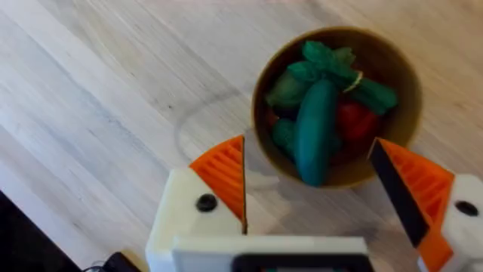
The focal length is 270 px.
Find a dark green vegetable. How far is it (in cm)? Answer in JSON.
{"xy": [315, 135], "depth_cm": 21.5}
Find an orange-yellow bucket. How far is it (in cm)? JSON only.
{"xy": [408, 90], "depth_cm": 23.5}
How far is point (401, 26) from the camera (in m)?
0.304
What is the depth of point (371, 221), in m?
0.333
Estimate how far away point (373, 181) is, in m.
0.327
